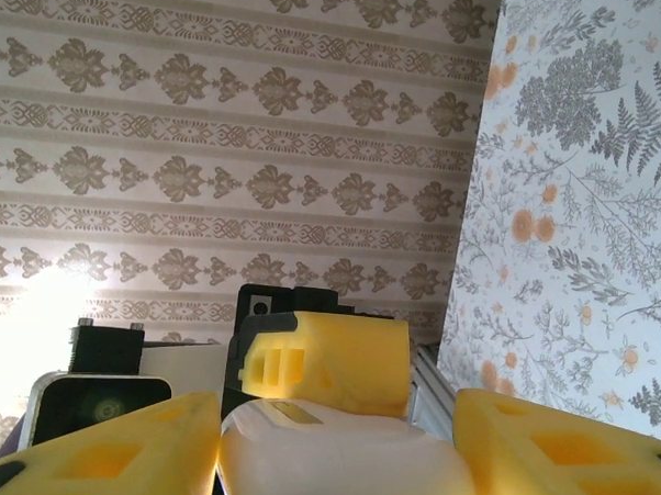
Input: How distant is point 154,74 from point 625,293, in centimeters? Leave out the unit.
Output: 62.2
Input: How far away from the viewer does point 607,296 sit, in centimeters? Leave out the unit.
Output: 38.6
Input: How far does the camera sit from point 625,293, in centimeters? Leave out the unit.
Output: 36.7
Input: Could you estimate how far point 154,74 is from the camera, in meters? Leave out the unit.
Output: 0.598
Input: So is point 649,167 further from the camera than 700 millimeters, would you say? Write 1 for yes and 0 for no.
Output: 0
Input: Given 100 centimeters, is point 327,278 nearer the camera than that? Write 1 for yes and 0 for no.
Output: 1
